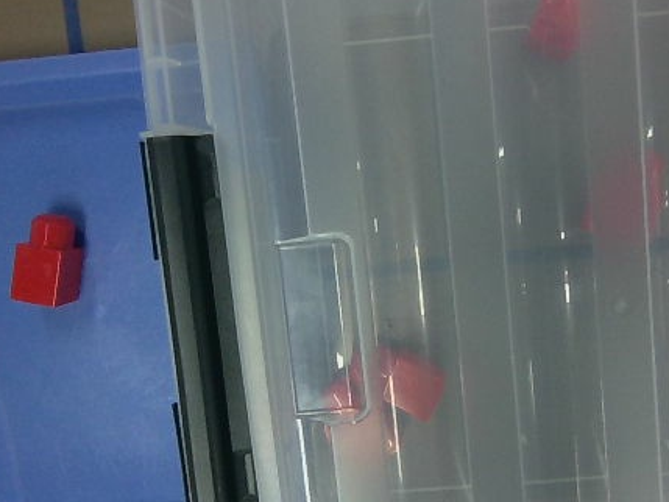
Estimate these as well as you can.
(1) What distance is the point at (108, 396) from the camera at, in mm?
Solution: 528
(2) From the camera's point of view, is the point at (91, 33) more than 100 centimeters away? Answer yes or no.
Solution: no
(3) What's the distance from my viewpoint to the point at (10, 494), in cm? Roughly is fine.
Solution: 55
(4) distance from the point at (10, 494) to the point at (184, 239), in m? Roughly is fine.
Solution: 0.36
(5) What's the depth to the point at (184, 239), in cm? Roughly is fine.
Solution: 29
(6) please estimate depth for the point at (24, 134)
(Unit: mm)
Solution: 508
